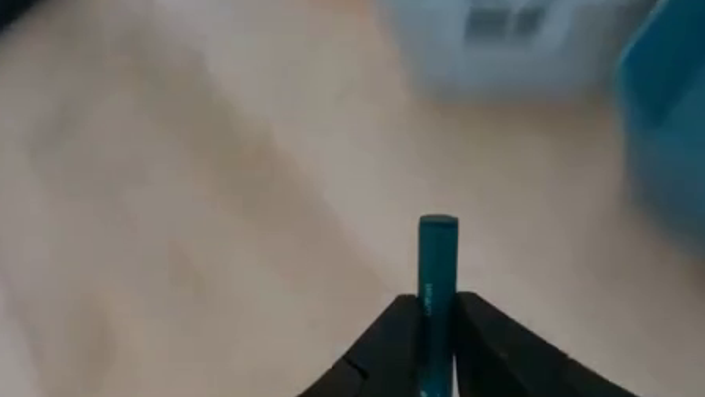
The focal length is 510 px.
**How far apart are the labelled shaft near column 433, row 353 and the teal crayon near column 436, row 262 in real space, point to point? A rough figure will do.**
~0.02 meters.

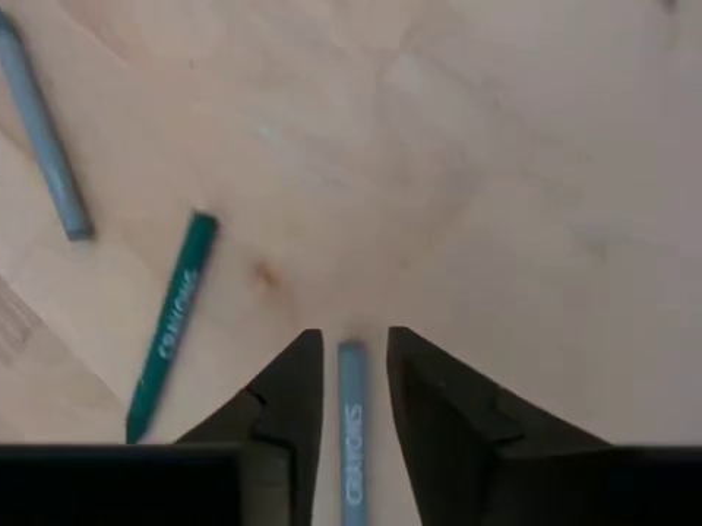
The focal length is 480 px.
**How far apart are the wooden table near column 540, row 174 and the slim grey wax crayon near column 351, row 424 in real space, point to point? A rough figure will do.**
~0.09 meters.

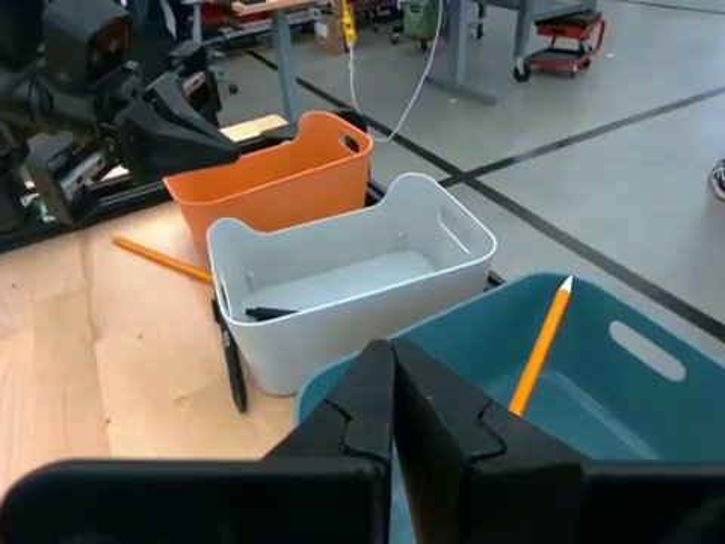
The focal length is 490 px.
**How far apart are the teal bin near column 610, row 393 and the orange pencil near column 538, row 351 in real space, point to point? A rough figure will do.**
~0.07 meters.

